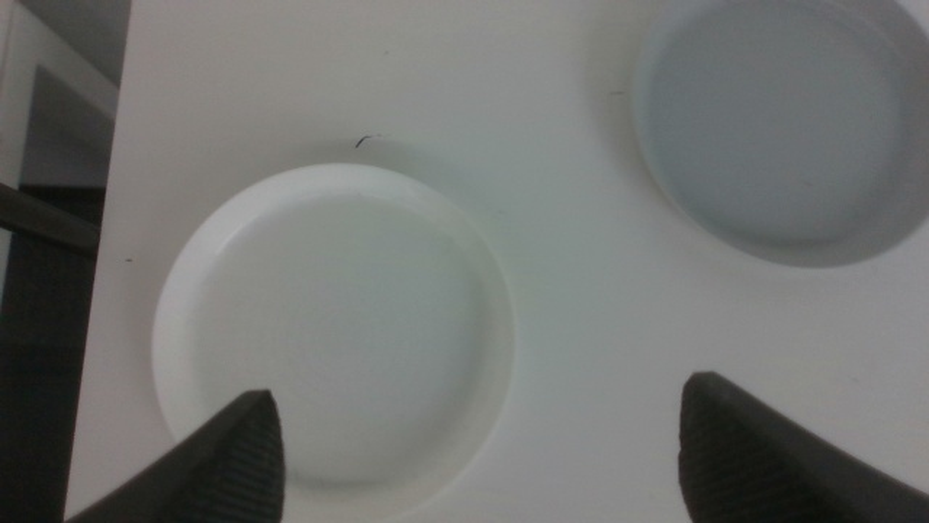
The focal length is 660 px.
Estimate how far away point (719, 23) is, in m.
0.405
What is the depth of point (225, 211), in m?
0.356
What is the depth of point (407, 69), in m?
0.393
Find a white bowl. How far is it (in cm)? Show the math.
Location: (337, 323)
Edges: (193, 234), (483, 442)
Apparent span = √((483 − 193)² + (442 − 234)²) = 357 px
True span ≈ 19.0 cm
Distance from the camera = focal length × true span ÷ apparent span = 660 × 19.0 ÷ 357 = 35.1 cm
